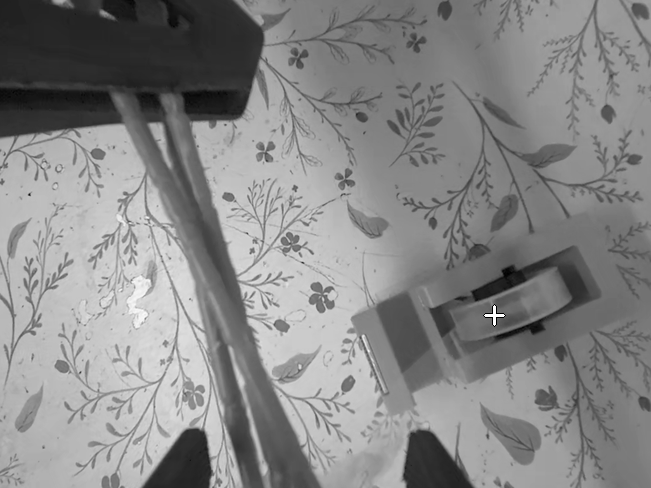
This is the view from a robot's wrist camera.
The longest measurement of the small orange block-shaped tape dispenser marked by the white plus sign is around 11.2 cm.
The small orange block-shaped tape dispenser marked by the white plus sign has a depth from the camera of 17.8 cm.
